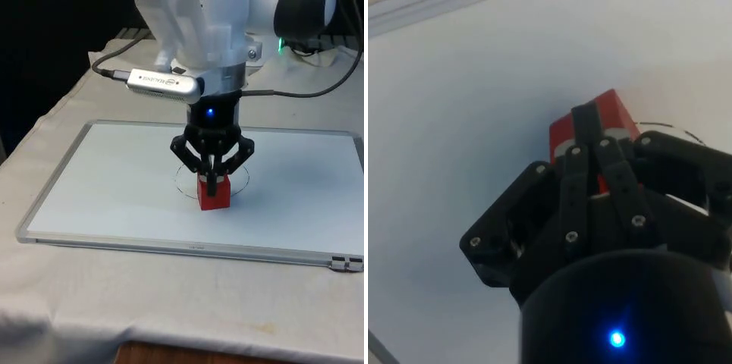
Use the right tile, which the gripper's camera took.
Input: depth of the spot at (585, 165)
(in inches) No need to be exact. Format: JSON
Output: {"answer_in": 7}
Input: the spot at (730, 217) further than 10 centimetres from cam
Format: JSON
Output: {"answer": true}
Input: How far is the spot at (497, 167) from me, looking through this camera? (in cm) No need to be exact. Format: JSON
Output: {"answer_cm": 33}
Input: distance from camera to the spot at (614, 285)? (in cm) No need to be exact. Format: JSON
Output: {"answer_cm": 11}
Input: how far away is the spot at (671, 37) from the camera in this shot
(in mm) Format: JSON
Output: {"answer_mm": 276}
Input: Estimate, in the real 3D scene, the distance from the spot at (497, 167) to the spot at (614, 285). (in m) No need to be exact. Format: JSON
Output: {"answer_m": 0.23}
